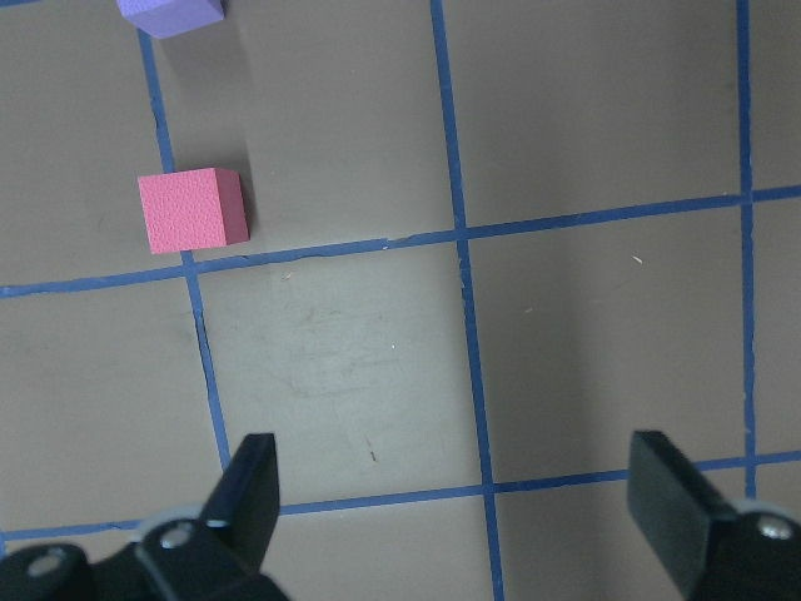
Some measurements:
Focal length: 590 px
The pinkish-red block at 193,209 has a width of 7.7 centimetres.
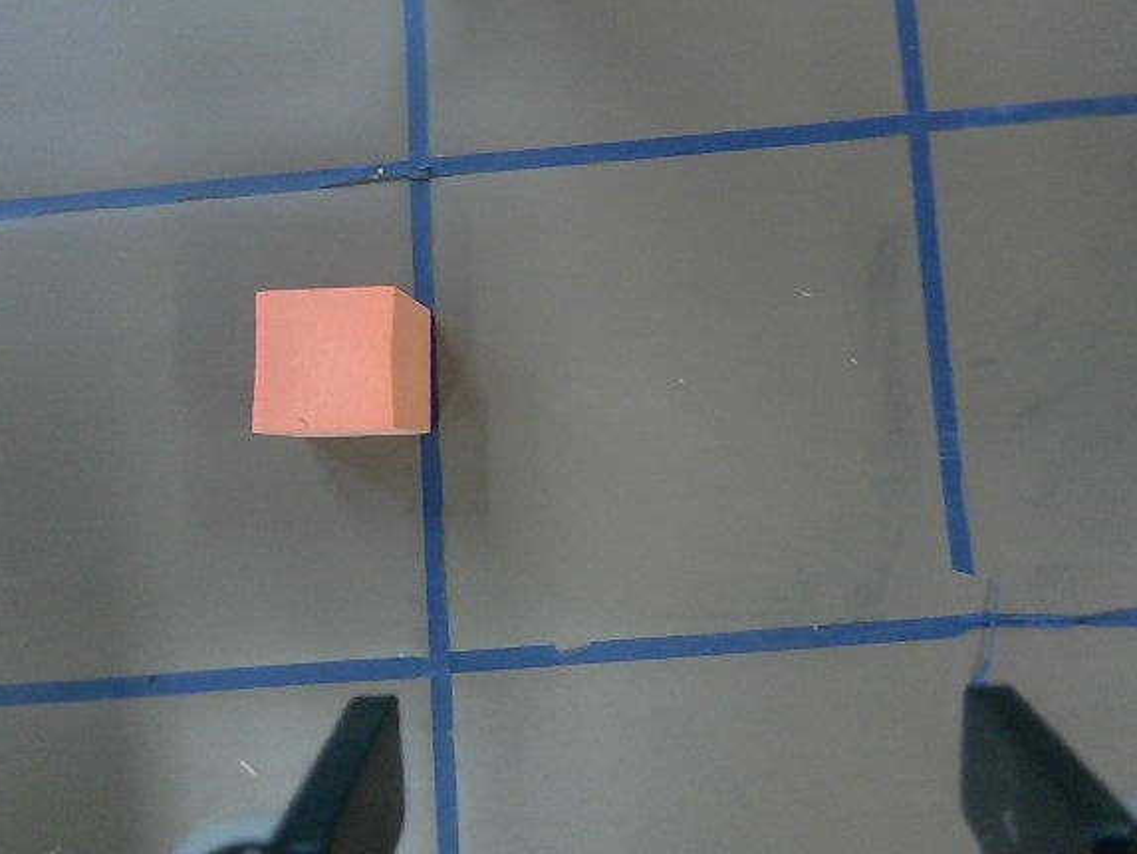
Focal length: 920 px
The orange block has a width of 7.7 centimetres.
